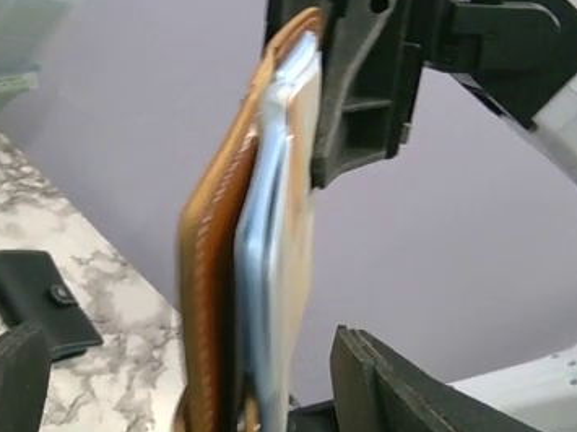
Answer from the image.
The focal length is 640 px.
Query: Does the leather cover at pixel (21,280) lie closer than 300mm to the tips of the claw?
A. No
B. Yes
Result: A
